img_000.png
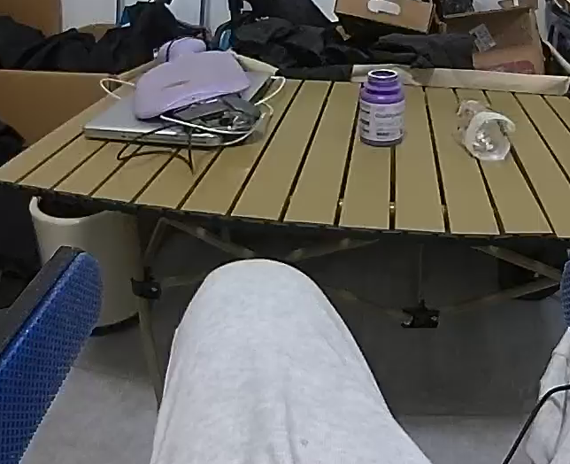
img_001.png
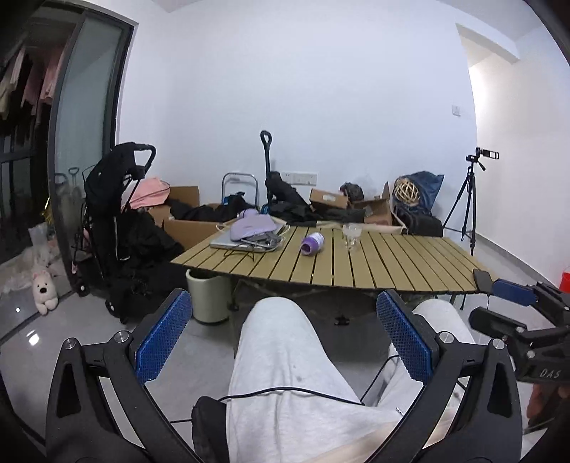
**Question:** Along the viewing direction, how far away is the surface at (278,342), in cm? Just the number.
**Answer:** 30.6

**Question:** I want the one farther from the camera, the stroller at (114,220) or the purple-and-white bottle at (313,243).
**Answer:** stroller

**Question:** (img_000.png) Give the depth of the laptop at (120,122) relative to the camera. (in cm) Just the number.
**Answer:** 79.9

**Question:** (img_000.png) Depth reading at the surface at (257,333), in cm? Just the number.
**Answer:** 38.0

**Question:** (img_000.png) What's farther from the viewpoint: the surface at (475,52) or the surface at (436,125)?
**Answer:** surface at (475,52)

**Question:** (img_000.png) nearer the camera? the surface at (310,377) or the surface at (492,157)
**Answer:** surface at (310,377)

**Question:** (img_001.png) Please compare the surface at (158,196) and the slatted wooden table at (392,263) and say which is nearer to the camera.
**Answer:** slatted wooden table at (392,263)

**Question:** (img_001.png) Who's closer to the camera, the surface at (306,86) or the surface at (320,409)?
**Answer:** surface at (320,409)

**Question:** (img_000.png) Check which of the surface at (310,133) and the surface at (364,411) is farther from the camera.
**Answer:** surface at (310,133)

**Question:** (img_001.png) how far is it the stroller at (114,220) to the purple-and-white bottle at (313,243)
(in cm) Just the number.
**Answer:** 106.8

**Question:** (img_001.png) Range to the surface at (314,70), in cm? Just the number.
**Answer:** 131.2

